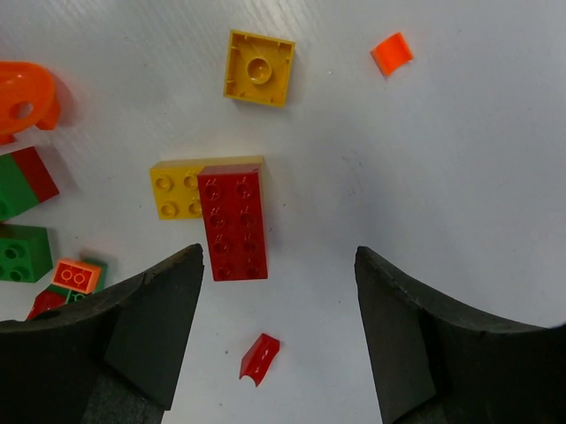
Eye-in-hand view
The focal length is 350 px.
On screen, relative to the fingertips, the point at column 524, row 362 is lower.
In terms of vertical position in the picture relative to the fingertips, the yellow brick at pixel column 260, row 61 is further up.
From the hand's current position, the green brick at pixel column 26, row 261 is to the left.
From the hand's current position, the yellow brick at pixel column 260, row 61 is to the left.
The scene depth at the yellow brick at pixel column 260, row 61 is 17.4 cm.
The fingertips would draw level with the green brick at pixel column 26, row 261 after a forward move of 3.1 cm.
